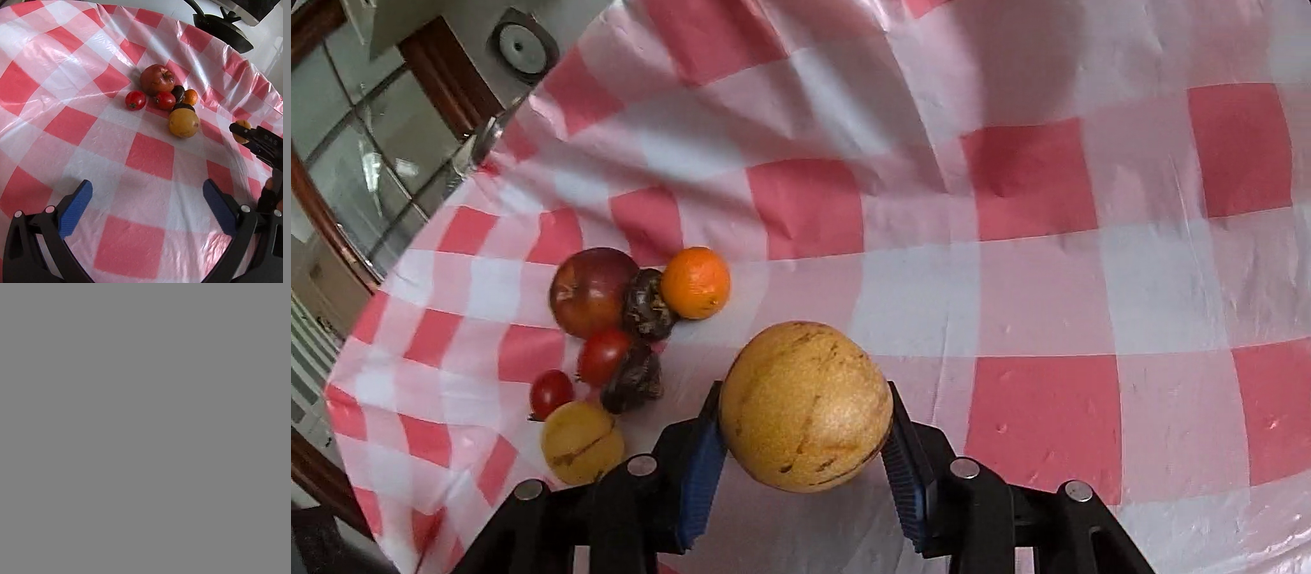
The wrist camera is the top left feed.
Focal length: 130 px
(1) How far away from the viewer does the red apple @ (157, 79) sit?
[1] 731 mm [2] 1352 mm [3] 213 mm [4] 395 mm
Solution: 3
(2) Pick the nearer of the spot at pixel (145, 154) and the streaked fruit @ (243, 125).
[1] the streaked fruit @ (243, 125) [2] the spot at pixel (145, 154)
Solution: 2
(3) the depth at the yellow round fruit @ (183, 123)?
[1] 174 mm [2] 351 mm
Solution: 1
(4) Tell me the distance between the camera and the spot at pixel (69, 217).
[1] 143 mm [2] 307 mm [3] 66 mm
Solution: 3
